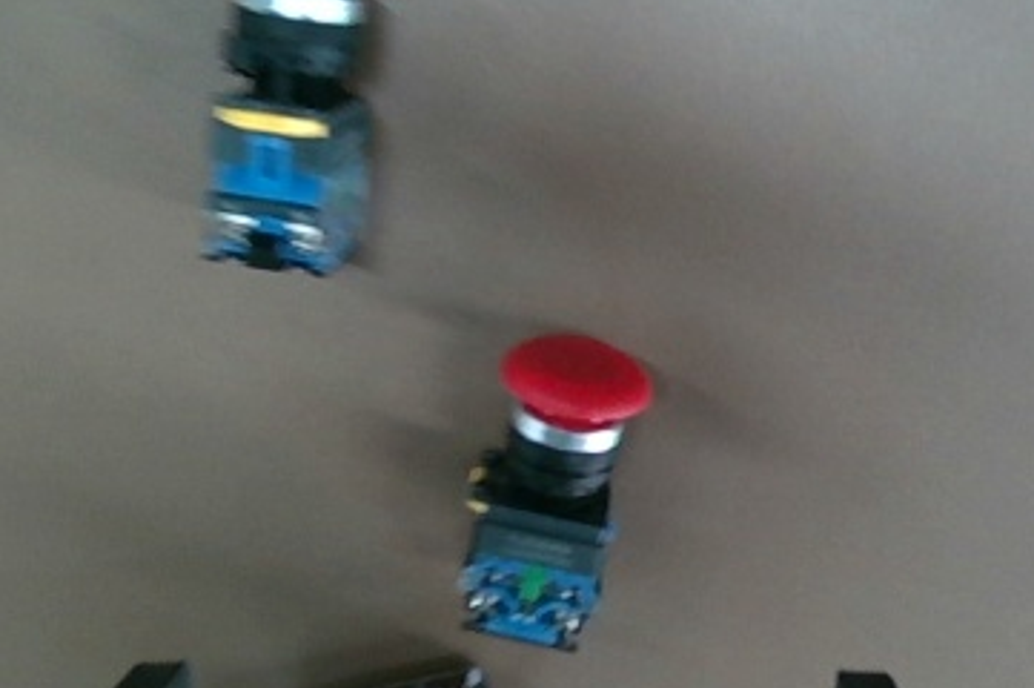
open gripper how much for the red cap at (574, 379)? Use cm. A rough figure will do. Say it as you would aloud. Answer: Four centimetres.
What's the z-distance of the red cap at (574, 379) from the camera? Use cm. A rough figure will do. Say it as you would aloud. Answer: Twenty-eight centimetres.
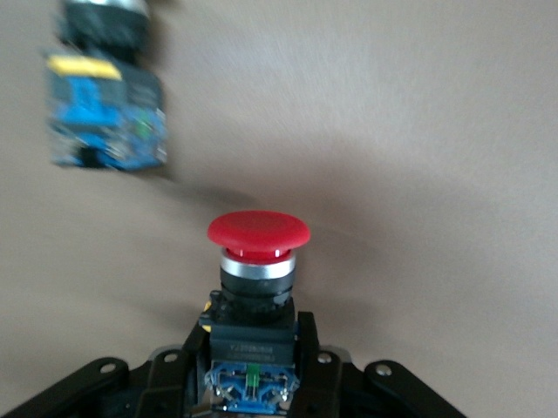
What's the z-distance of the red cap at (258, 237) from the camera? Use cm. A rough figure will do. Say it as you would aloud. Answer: Twelve centimetres.
